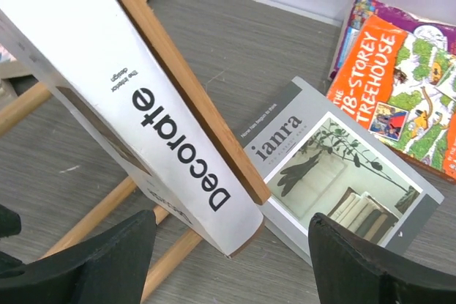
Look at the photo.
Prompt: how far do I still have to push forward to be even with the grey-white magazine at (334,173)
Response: Measured along the approach axis, the fingertips are short of the grey-white magazine at (334,173) by 15.0 cm.

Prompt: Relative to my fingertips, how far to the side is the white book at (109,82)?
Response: The TCP must translate sideways to align with the white book at (109,82), by 5.6 cm left.

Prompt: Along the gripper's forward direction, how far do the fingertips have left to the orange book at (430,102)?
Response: Only counting the approach direction, the orange book at (430,102) is forward of the fingertip plane by 23.1 cm.

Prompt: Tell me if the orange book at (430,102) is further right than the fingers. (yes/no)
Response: yes

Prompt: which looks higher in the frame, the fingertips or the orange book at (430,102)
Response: The orange book at (430,102) is higher in the frame.

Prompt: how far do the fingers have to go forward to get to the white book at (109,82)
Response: The axial distance from the jaws to the white book at (109,82) is 4.8 cm.

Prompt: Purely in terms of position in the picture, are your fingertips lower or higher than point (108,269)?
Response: The fingertips are higher in the picture.

